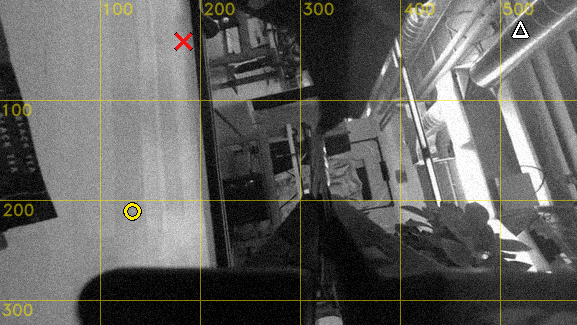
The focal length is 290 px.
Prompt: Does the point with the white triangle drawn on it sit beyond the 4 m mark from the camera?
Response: no

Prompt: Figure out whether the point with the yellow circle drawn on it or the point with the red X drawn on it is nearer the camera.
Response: the point with the yellow circle drawn on it

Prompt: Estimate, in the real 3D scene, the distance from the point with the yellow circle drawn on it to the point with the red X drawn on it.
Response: approx. 0.37 m

